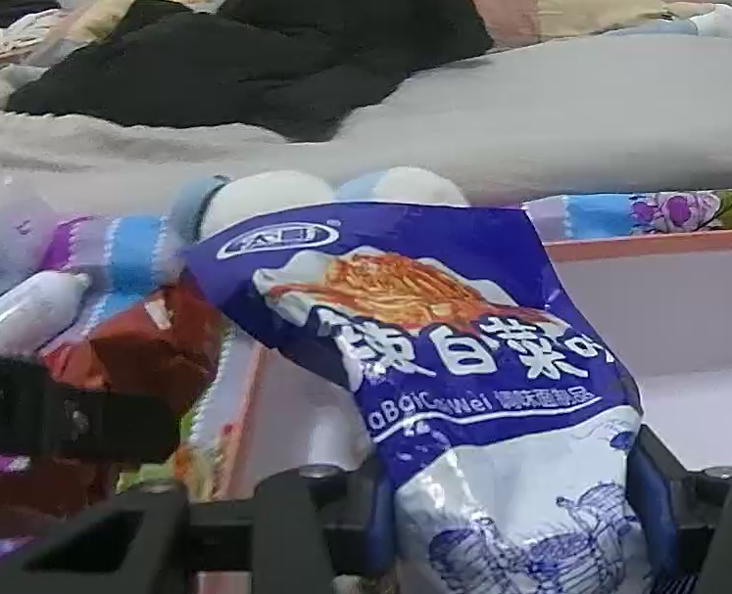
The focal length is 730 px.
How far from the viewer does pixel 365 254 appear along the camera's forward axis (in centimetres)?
16.3

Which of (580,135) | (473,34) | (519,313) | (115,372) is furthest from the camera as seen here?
(473,34)

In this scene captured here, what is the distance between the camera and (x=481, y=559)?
0.107 metres

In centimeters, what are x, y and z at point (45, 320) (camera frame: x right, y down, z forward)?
(-29.4, 2.3, 61.9)

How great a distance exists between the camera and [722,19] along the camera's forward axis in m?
1.062

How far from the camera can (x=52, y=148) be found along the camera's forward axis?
0.820 m

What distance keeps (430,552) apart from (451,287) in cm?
6.2

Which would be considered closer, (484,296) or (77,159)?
(484,296)

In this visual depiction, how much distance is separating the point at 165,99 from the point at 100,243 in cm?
25.1

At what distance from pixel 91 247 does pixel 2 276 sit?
96 mm

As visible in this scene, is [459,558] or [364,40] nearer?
[459,558]

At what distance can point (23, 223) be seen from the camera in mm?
641

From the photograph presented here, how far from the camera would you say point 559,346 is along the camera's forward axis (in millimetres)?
144

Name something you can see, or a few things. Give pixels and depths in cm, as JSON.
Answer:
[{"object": "blue snack bag", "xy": [472, 377], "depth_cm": 13.3}]

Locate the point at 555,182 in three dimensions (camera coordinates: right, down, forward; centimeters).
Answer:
(18.1, -11.2, 68.2)

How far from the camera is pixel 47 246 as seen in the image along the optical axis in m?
0.674

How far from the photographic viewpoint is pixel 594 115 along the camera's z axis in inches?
29.83
